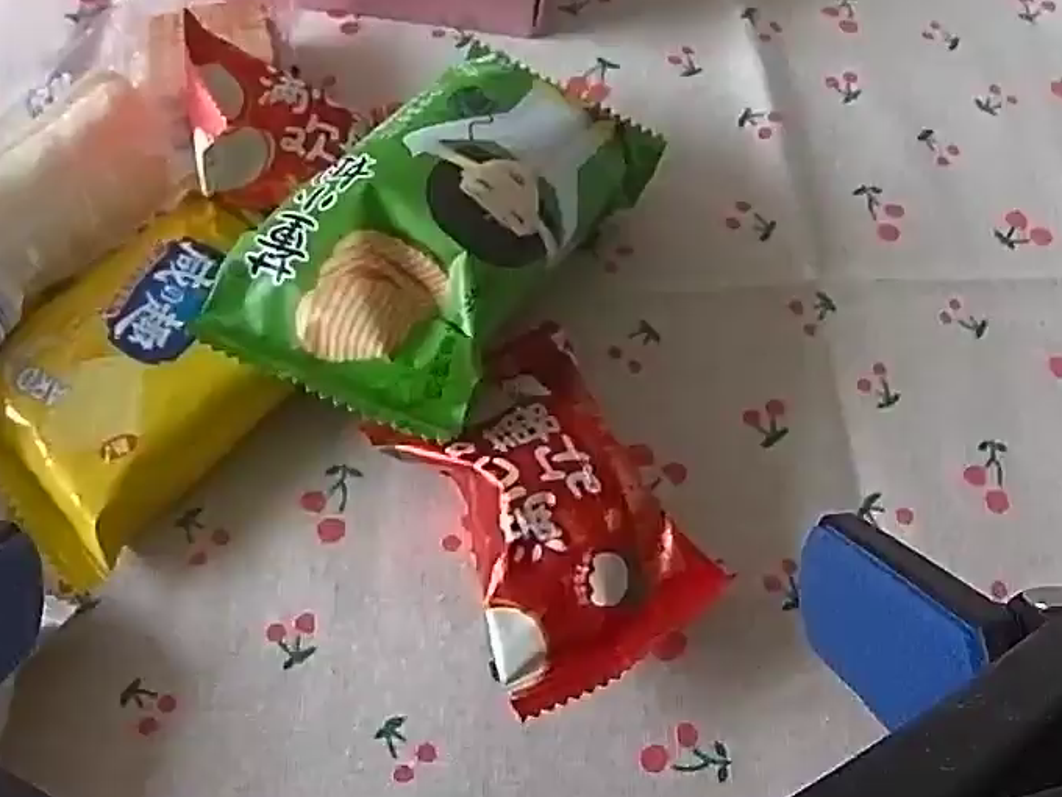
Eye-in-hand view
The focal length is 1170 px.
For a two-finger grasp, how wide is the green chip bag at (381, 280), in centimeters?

Roughly 4.8 centimeters

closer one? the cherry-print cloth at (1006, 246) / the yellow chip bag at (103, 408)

The yellow chip bag

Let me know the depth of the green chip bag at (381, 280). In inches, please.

Roughly 8.9 inches

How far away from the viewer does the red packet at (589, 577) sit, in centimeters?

Roughly 21.7 centimeters

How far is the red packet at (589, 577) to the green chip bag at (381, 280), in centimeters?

Roughly 7.0 centimeters

